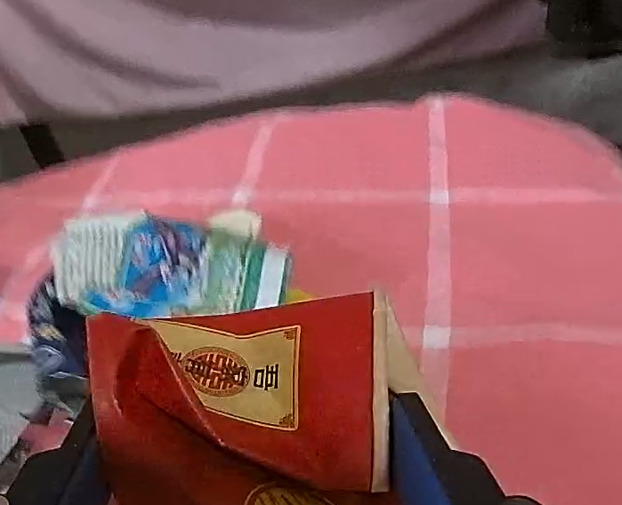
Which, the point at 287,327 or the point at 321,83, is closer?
the point at 287,327

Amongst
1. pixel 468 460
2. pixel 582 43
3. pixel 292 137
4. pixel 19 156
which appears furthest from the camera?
pixel 19 156

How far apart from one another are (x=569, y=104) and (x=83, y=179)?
1.040 meters

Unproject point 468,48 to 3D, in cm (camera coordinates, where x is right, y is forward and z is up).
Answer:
(30.3, 95.1, 38.0)

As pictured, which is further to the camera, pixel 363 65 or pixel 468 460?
pixel 363 65

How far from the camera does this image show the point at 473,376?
17.2 centimetres

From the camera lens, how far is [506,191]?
0.259 m

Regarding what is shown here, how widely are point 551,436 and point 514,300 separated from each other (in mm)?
62

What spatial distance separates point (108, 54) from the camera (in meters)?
1.022

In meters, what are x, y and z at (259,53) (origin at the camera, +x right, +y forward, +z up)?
(-0.094, 1.008, 0.385)

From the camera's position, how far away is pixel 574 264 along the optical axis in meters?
0.210

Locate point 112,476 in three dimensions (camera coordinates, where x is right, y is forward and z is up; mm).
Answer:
(-37, 94, -44)

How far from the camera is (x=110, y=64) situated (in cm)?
103.4

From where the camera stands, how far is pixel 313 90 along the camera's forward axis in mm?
1047

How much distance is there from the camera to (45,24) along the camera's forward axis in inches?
38.31

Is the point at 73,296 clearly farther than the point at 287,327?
Yes

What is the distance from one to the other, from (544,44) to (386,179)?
91.1 cm

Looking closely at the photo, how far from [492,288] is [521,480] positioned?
0.084 meters

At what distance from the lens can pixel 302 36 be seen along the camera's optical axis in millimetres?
976

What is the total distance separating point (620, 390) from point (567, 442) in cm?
2.9

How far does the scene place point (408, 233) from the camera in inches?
9.72

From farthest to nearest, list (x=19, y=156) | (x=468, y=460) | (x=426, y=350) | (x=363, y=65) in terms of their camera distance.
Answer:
(x=19, y=156)
(x=363, y=65)
(x=426, y=350)
(x=468, y=460)

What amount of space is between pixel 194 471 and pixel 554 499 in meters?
0.102
